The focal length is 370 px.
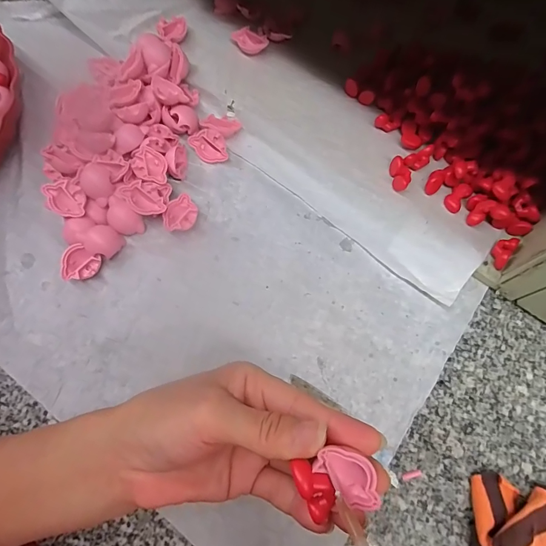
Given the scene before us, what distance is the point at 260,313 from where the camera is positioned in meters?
0.304

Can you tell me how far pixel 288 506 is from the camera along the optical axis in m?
0.187

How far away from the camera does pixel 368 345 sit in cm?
31.0

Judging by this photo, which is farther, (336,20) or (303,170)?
(336,20)

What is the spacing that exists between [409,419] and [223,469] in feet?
0.530

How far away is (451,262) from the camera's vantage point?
0.323 meters

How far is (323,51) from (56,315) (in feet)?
1.169

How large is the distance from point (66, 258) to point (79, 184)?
65mm

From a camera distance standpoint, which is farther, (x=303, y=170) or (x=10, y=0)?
(x=10, y=0)

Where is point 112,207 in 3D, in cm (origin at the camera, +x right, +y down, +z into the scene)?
(-13.7, -5.6, 31.8)

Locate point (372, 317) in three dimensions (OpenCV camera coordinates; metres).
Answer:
(0.084, 0.038, 0.317)

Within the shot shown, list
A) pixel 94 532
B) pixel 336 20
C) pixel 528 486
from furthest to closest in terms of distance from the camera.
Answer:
pixel 336 20
pixel 528 486
pixel 94 532

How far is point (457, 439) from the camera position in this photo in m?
0.291

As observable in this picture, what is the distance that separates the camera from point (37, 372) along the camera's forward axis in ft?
0.927

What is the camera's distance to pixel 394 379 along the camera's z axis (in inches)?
11.88

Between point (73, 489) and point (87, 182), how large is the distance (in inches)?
9.20

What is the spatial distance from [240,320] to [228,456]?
115 millimetres

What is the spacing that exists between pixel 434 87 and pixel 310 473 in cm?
32.7

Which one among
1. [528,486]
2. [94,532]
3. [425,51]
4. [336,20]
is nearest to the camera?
[94,532]

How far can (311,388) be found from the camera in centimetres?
29.5

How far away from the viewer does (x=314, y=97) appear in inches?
14.60

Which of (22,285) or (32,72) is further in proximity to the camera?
(32,72)

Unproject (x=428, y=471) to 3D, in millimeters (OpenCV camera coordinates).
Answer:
(117, 149, 282)
